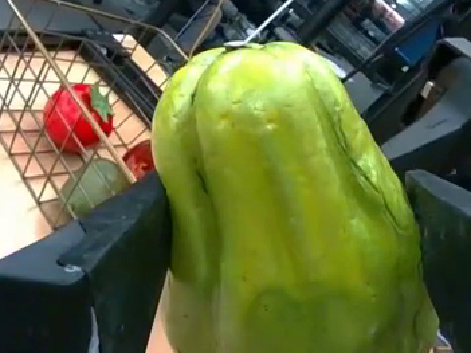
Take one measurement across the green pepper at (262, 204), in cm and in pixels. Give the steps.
Actual size: about 5.1 cm
Opposite edges: (171, 210), (405, 195)
Apparent size = sqrt((405 - 171)^2 + (210 - 195)^2) = 234 px
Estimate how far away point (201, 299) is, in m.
0.092
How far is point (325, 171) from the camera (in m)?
0.086
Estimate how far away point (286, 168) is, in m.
0.085
